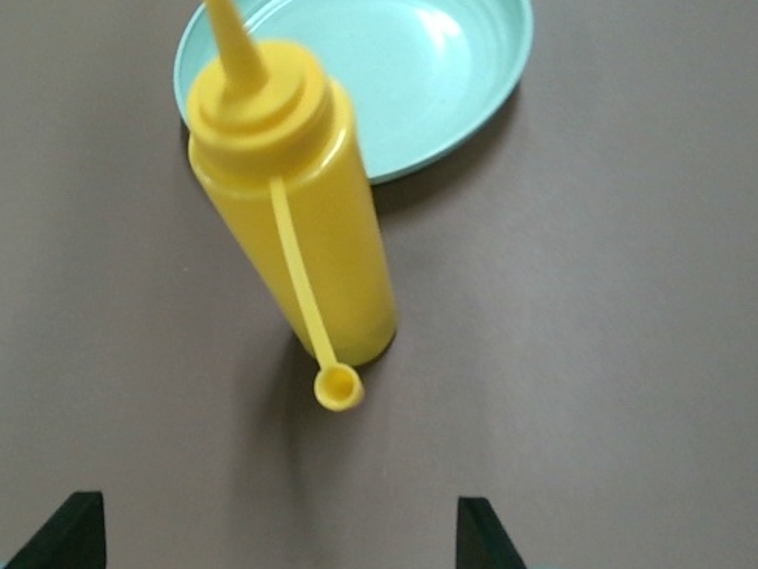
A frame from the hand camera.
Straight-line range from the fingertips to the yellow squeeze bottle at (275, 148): 9.6 cm.
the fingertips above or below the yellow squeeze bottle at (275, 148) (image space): Below.
